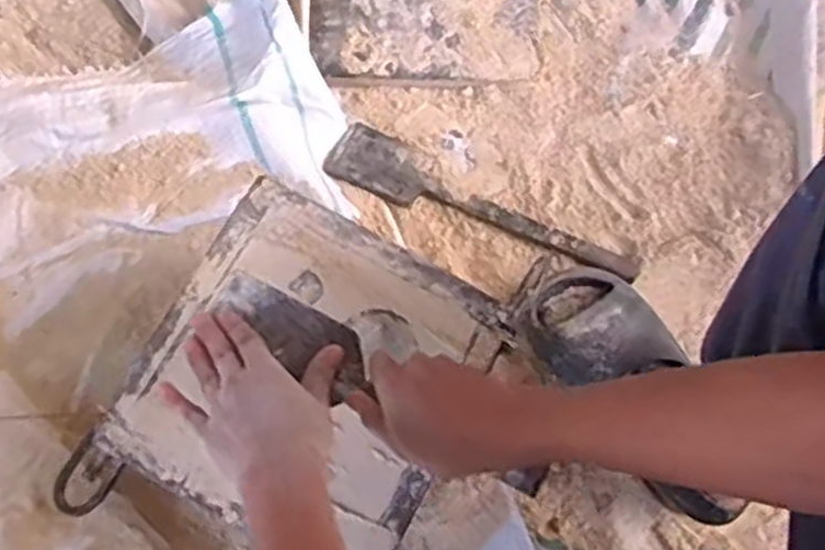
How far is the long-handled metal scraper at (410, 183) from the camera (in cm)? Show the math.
Opposite edges: (334, 145), (636, 278)
True size: about 33.3 cm
Apparent size = sqrt((636 - 334)^2 + (278 - 145)^2) = 330 px
Focal length: about 810 px
Distance from the camera = focal length * true size / apparent size = 810 * 33.3 / 330 = 81.7 cm
